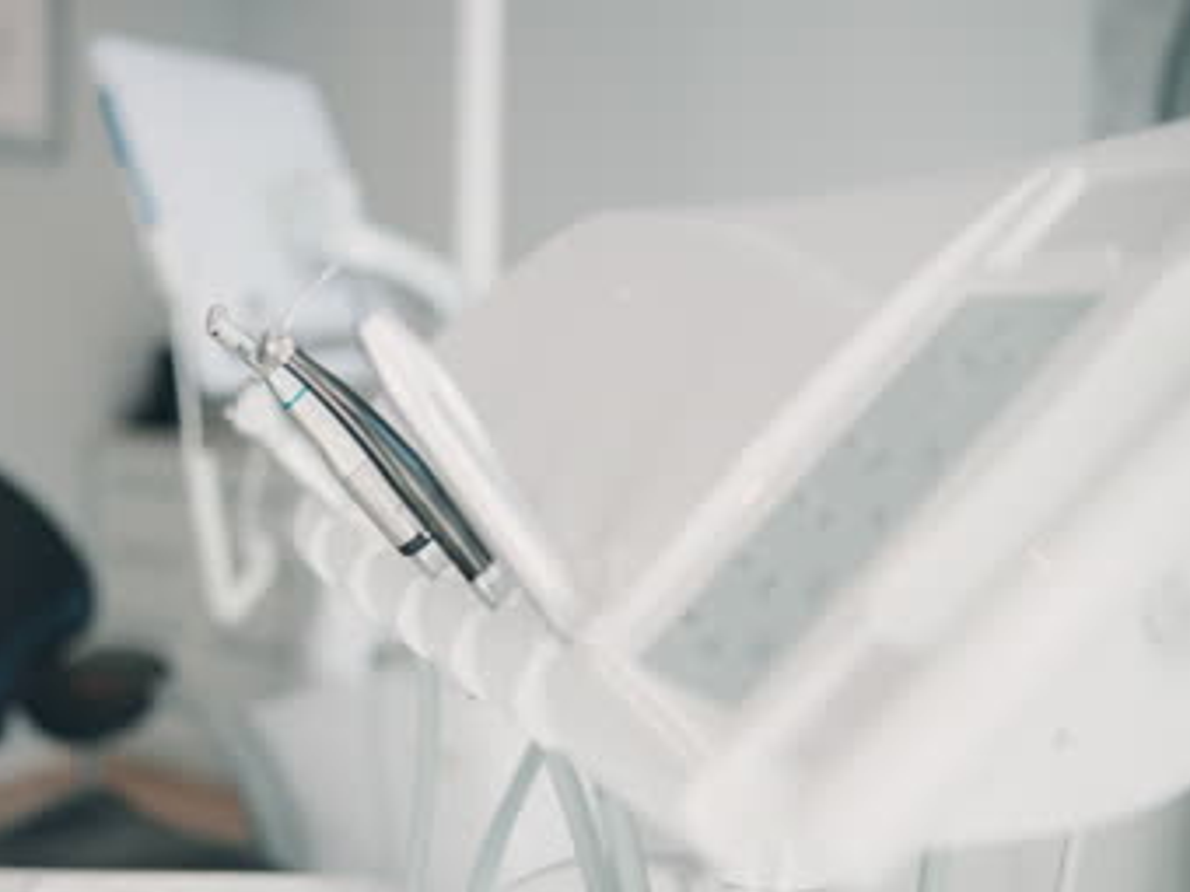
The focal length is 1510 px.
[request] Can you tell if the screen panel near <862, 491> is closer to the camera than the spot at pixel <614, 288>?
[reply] Yep.
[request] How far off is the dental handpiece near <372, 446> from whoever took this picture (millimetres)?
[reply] 575
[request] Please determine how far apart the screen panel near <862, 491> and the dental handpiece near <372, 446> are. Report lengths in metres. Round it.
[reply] 0.18
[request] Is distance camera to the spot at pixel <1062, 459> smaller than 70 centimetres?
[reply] Yep.
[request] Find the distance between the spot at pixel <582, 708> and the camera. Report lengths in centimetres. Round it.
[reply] 53
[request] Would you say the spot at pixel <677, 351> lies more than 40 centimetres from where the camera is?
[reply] Yep.
